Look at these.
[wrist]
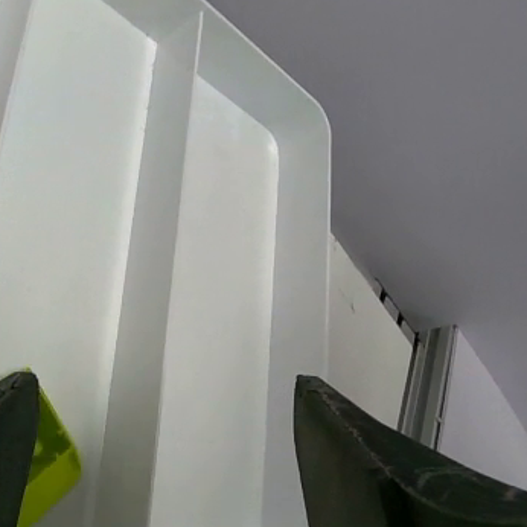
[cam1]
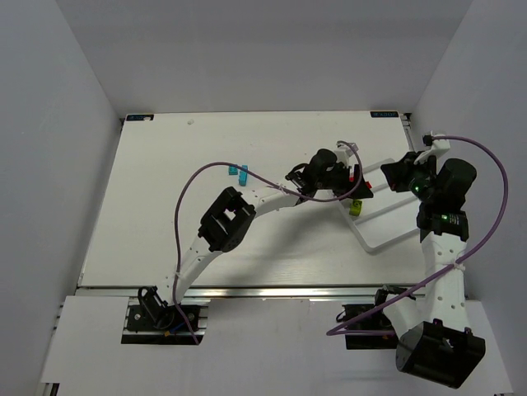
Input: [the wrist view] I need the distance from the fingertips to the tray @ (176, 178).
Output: 0.133m.
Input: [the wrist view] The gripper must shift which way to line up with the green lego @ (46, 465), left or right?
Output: Left.
